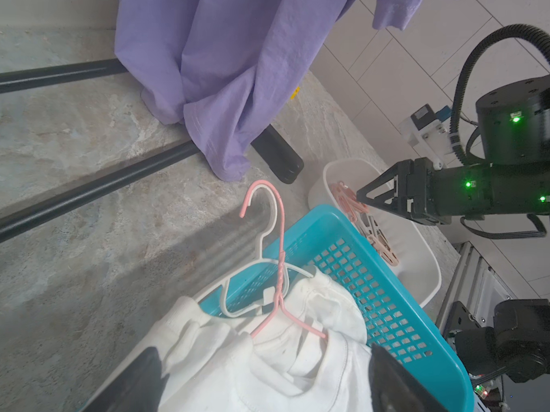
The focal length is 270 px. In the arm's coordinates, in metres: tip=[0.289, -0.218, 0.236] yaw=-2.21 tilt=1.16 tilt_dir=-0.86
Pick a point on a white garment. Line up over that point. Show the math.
White garment: at (287, 379)
Going straight down, the gripper lands at: (196, 380)
Gap right in the image ≈ 0.082 m
Gap up in the image ≈ 0.006 m
Image right, in the arm's axes = (cos(yaw), sin(yaw)) = (cos(-2.21), sin(-2.21)) = (-0.597, -0.803)
Image up, in the arm's axes = (-sin(yaw), cos(yaw)) = (0.803, -0.597)
Move = gap right × image right + gap up × image up = 0.082 × (-0.597, -0.803) + 0.006 × (0.803, -0.597) = (-0.044, -0.069) m
Target = tip + move = (0.289, -0.218) + (-0.044, -0.069) = (0.245, -0.287) m
Distance to move = √((-0.044)² + (-0.069)²) = 0.082 m
Lined up before moving (within 0.02 m)? 0.082 ≥ 0.02, so no
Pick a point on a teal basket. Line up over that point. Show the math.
Teal basket: at (324, 241)
Going straight down, the gripper lands at: (196, 380)
Gap right in the image ≈ 0.161 m
Gap up in the image ≈ 0.154 m
Image right, in the arm's axes = (cos(yaw), sin(yaw)) = (cos(-2.21), sin(-2.21)) = (-0.597, -0.803)
Image up, in the arm's axes = (-sin(yaw), cos(yaw)) = (0.803, -0.597)
Move = gap right × image right + gap up × image up = 0.161 × (-0.597, -0.803) + 0.154 × (0.803, -0.597) = (0.028, -0.221) m
Target = tip + move = (0.289, -0.218) + (0.028, -0.221) = (0.317, -0.439) m
Distance to move = √(0.028² + (-0.221)²) = 0.223 m
Lined up before moving (within 0.02 m)? 0.223 ≥ 0.02, so no
